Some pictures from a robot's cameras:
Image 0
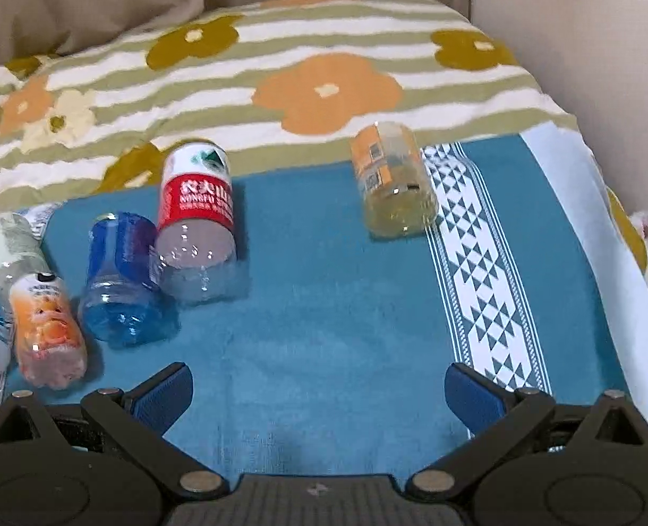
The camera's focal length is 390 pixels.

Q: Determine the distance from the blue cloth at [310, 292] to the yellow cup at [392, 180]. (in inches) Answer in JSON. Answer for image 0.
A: {"result_in": 4.1}
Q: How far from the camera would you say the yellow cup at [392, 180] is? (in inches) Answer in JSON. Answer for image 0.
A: {"result_in": 11.1}
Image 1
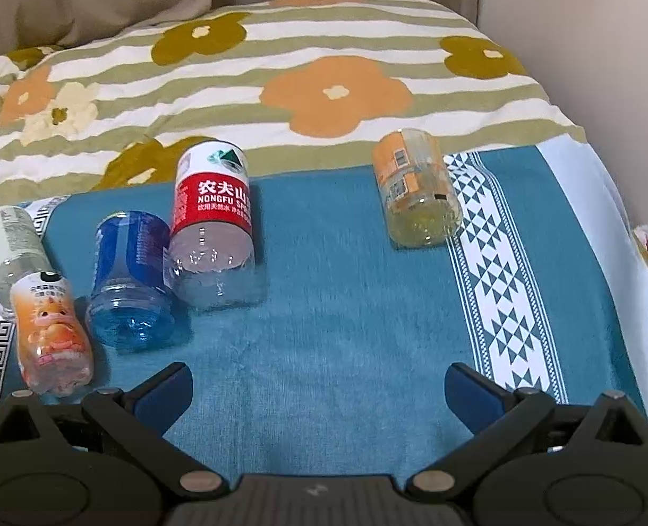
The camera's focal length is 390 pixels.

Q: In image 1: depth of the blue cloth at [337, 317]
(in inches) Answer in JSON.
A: {"result_in": 11.2}
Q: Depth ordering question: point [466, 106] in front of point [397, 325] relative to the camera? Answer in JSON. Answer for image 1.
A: {"result": false}
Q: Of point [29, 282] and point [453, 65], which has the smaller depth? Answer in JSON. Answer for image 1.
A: {"result": "point [29, 282]"}
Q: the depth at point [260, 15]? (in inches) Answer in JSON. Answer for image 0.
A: {"result_in": 36.4}
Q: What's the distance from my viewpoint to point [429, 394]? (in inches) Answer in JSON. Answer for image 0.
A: {"result_in": 9.9}
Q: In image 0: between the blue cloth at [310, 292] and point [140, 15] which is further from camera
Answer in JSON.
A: {"result": "point [140, 15]"}
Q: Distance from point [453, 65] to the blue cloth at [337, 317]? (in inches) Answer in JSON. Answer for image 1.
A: {"result_in": 29.6}
